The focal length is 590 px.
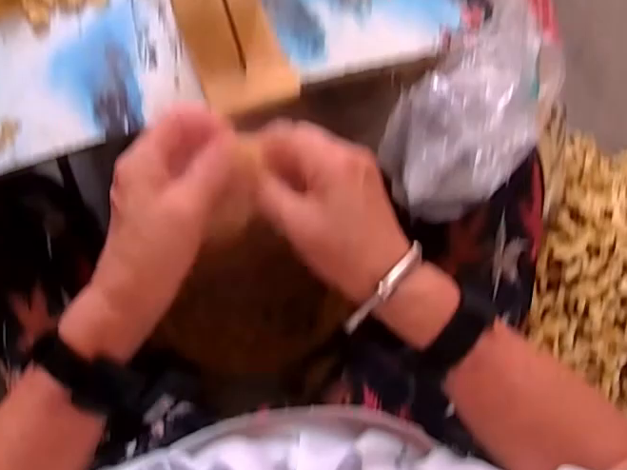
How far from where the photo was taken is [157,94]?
0.452 m

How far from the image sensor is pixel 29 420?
0.956ft

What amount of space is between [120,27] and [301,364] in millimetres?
492

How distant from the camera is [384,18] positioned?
19.77 inches

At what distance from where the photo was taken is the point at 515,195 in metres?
0.506

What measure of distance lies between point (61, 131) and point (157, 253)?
0.183 m

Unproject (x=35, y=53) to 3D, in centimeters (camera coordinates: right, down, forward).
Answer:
(-23.7, -15.9, 45.1)

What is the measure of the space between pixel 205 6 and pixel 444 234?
284mm

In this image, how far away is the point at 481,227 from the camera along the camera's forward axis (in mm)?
501

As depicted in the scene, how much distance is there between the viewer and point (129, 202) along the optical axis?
0.321 m

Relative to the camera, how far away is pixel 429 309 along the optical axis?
0.339 meters

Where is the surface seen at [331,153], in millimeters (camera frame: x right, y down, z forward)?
(12, -49, 356)

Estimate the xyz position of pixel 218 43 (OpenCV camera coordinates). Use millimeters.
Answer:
(-72, -153, 445)

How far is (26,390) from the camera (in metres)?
0.298

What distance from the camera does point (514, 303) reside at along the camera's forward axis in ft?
1.622
